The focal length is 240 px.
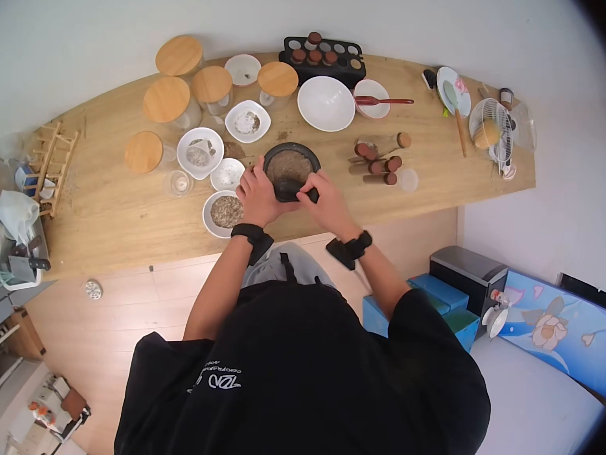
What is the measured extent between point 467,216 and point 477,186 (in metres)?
1.183

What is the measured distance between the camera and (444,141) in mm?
722

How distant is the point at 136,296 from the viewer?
1.269 meters

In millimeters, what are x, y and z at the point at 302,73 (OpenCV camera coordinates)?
(9, -373, 502)

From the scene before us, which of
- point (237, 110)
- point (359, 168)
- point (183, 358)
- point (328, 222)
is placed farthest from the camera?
point (359, 168)

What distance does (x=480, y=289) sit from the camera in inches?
49.24

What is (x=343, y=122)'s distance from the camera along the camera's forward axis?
60.1cm

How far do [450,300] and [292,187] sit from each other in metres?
1.479

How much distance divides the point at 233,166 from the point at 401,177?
45.7 centimetres

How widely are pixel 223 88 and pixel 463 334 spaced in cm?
155.4

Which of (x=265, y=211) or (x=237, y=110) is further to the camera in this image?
(x=237, y=110)

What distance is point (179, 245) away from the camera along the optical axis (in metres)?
0.564

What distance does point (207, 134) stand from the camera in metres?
0.523

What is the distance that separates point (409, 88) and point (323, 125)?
37.1 cm

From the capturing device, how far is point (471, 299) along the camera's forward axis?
133.2cm

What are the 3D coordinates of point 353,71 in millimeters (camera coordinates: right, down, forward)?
(142, -399, 520)

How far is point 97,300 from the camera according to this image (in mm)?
1189

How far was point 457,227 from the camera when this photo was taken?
188.3cm

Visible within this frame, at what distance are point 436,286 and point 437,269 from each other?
161 mm

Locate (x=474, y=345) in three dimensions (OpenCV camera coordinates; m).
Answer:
(1.157, 0.762, 1.157)

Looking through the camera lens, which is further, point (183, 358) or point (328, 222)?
point (328, 222)

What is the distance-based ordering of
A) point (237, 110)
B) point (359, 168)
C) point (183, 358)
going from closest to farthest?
1. point (183, 358)
2. point (237, 110)
3. point (359, 168)

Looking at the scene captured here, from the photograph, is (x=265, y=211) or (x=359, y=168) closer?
(x=265, y=211)
